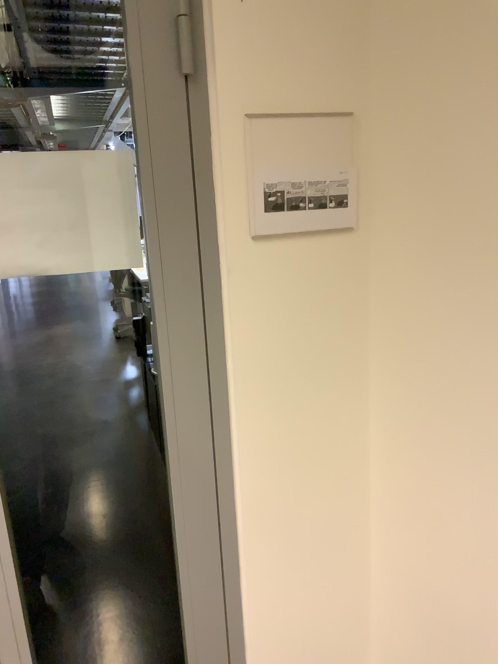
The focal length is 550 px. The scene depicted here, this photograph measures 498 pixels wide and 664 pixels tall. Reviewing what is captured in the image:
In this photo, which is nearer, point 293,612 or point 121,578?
point 293,612

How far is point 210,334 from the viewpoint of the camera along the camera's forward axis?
107 centimetres

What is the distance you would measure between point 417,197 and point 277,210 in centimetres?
25

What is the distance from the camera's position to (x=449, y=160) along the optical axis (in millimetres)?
850

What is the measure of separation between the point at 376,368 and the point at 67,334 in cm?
155

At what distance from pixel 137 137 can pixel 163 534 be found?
2.12 m

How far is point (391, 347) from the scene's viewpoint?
3.55 feet

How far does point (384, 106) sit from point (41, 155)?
0.62 metres

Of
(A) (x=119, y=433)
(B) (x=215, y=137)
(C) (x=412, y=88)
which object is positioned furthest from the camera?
(A) (x=119, y=433)

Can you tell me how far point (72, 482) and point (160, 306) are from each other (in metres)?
2.41

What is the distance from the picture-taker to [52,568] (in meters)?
2.44

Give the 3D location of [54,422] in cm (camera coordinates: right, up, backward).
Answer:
(-81, -41, -231)

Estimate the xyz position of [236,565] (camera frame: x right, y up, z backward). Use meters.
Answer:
(-0.03, -0.52, -1.19)

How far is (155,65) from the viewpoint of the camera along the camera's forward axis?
36.8 inches

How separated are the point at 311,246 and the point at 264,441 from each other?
1.33 ft

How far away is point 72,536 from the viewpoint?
2.65 meters

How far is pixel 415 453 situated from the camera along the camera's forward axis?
1042mm

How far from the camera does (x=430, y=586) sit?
104 centimetres

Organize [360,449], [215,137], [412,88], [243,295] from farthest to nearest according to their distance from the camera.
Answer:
[360,449], [243,295], [215,137], [412,88]

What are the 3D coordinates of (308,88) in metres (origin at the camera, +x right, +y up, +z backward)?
(0.11, 0.43, -1.00)

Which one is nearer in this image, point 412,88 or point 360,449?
point 412,88

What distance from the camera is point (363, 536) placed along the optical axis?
1.26 meters

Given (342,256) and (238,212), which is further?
(342,256)
